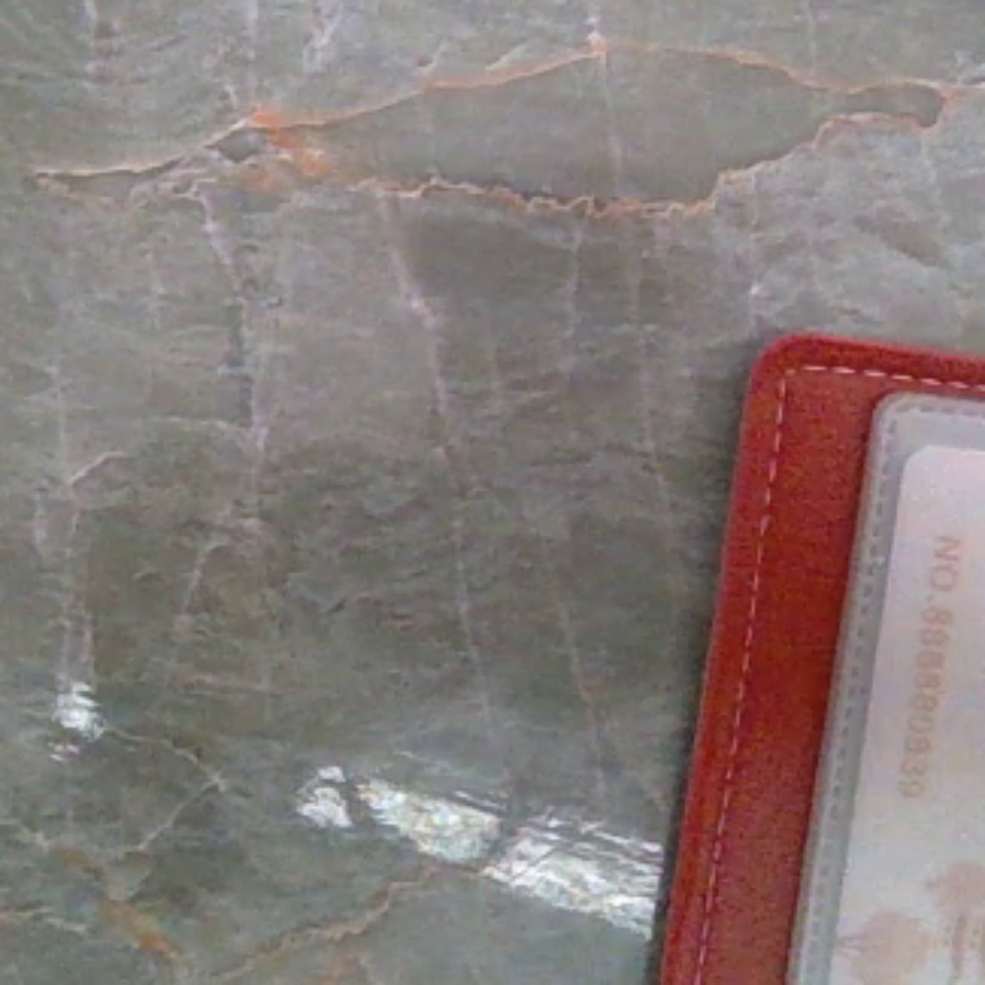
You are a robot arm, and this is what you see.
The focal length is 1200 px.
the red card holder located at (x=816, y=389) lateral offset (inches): right: 1.2
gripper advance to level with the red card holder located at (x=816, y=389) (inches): 1.6
